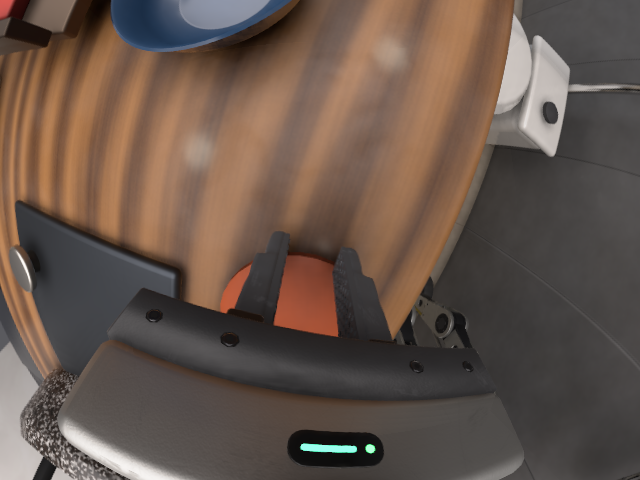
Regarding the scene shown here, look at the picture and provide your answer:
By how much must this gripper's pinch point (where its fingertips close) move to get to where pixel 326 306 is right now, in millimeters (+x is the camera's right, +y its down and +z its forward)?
(9, 37, 16)

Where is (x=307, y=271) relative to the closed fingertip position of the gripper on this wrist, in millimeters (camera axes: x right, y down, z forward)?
(-3, 11, 6)

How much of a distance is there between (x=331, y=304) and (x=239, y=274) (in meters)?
0.065

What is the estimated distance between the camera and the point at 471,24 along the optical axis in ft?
0.352

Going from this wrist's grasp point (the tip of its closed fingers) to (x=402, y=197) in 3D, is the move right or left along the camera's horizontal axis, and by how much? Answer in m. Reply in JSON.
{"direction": "right", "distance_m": 0.057}

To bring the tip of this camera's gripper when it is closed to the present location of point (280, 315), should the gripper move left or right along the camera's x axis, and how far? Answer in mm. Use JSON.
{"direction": "left", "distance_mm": 23}

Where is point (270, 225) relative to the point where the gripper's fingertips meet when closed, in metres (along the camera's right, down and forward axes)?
(-0.026, -0.017, 0.004)

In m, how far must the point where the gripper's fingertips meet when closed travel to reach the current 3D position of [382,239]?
0.048

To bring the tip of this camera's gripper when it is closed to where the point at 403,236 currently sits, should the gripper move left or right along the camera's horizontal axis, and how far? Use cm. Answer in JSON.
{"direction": "right", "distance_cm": 6.1}

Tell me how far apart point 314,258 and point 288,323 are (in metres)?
0.054

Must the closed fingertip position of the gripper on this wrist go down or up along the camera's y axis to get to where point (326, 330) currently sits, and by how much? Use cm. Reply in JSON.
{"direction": "down", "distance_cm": 5.8}

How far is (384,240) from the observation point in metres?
0.163

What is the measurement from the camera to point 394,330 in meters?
0.194

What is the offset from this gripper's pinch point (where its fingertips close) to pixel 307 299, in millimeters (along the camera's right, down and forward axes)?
(-4, 32, 13)

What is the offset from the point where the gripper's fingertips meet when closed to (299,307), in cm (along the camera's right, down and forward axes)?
(-0.9, 3.8, 1.6)

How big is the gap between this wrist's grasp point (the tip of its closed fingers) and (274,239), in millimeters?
29

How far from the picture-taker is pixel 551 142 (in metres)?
0.506

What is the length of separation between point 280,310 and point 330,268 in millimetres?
47

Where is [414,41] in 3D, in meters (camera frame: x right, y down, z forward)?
(0.059, -0.124, 0.116)

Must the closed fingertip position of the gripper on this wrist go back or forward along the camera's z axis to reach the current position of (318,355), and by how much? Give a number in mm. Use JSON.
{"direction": "back", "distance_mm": 94}
